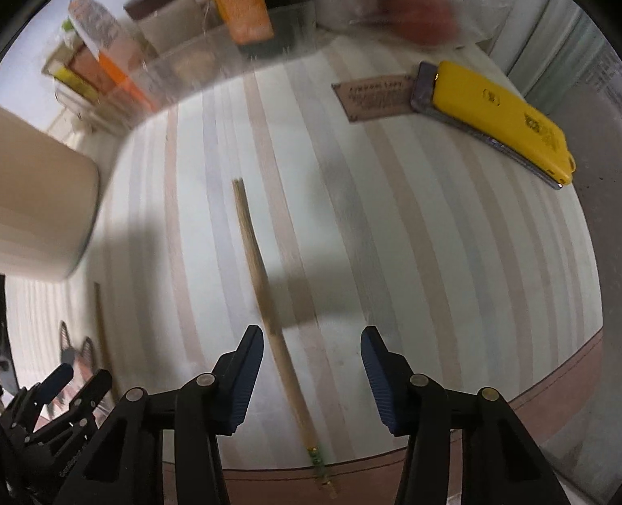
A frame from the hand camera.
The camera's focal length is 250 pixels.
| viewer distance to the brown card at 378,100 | 7 in |
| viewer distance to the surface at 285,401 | 6 in |
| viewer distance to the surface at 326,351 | 6 in |
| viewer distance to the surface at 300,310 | 6 in |
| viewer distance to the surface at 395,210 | 6 in |
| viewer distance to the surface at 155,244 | 7 in |
